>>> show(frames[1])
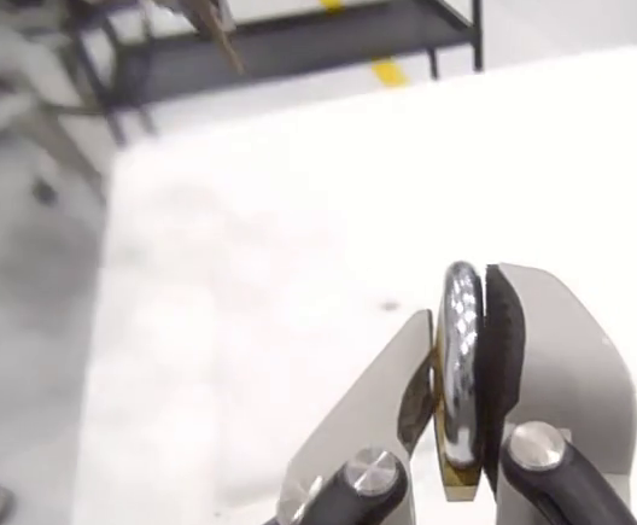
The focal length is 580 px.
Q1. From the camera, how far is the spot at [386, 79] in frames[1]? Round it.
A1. 7 feet, roughly.

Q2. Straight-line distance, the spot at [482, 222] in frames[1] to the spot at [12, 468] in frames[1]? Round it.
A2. Straight line: 4 feet.

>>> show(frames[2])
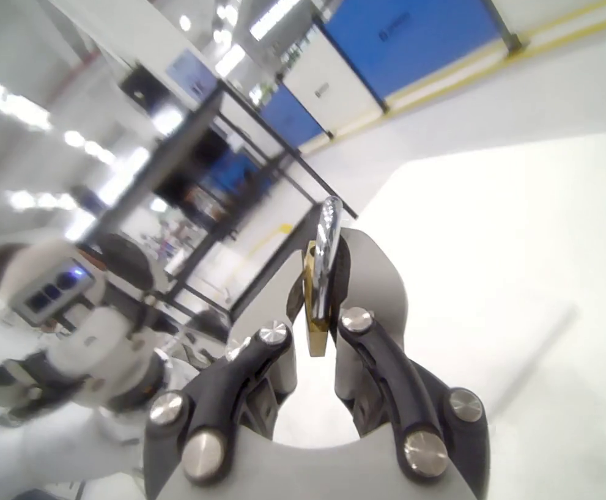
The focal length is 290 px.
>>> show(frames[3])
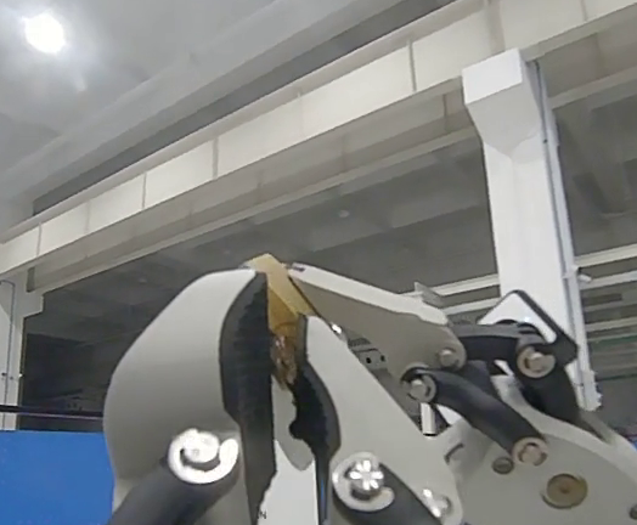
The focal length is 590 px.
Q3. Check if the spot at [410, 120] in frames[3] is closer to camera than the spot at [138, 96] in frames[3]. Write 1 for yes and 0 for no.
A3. 1

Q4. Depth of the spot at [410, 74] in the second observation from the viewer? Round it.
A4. Somewhere near 8 feet.

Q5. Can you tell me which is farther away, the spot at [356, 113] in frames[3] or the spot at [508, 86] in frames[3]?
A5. Farther: the spot at [356, 113] in frames[3]

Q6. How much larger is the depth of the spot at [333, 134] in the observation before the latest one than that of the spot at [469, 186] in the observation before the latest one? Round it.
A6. Estimated 12 feet.

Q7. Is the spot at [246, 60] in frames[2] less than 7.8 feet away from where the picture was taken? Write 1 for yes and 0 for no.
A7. 0

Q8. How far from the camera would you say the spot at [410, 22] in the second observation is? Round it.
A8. 7 feet or so.

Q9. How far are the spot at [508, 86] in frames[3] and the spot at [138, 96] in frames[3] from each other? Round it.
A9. Approximately 20 feet.

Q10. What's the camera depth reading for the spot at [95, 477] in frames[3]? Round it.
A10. Estimated at 8 feet.

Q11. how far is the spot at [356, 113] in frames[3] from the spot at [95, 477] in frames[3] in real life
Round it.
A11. Somewhere around 21 feet.

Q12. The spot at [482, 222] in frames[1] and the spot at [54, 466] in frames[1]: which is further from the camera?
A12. Probably the spot at [54, 466] in frames[1].

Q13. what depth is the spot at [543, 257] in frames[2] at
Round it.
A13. I'd estimate 1 foot.

